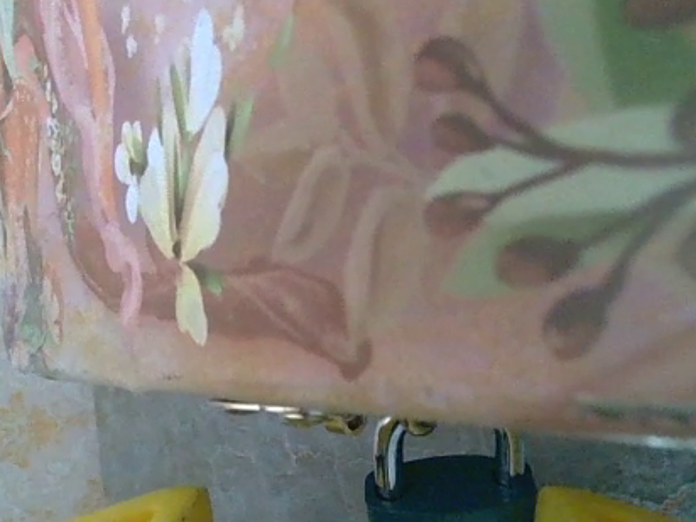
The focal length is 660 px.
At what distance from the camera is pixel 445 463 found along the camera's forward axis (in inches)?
4.19

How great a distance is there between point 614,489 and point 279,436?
137 millimetres

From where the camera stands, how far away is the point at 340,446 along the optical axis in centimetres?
20.5

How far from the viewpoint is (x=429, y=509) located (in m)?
0.096

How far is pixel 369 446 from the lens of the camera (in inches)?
7.59

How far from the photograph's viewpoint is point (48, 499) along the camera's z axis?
0.532 meters

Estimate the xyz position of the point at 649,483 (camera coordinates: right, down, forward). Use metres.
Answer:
(0.056, 0.041, 0.119)

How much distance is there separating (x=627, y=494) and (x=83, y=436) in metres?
0.515

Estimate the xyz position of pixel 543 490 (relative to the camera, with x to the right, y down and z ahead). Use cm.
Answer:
(2.6, 3.1, 8.7)

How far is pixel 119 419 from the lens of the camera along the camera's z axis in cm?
41.1

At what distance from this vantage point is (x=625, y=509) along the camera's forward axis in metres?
0.080

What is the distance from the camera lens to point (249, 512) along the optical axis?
26.5cm

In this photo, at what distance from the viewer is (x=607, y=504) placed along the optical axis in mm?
81

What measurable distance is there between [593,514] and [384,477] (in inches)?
1.28

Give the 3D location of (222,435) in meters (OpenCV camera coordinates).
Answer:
(-0.053, 0.074, 0.281)
